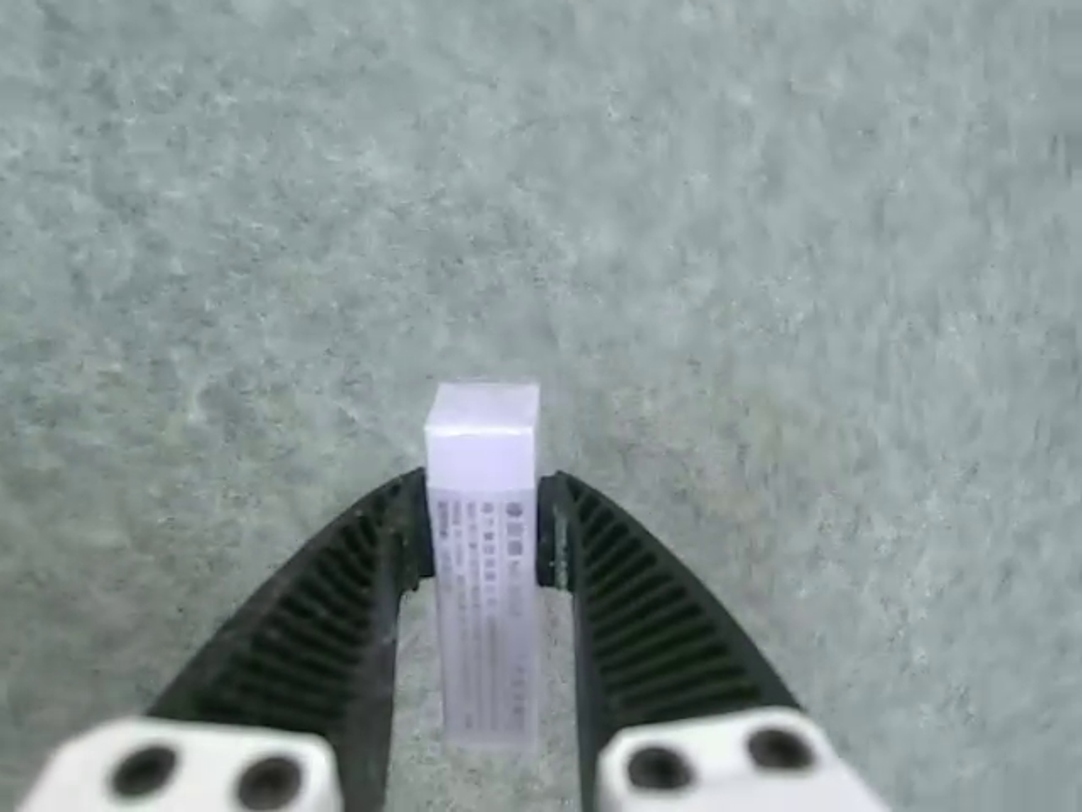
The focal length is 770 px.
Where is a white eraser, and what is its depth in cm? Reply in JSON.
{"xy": [486, 577], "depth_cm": 13.6}
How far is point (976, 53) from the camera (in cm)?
19.6
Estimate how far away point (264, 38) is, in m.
0.154
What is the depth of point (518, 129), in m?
0.171
